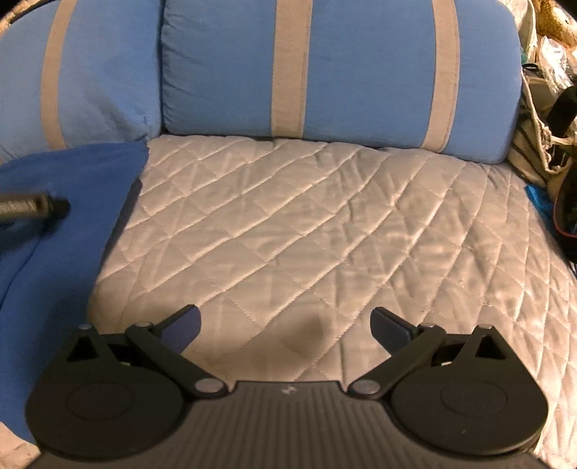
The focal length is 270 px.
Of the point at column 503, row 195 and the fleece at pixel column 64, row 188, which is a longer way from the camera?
The point at column 503, row 195
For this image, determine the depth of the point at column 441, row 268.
216 millimetres
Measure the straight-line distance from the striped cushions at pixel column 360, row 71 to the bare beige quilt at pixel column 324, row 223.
199 millimetres
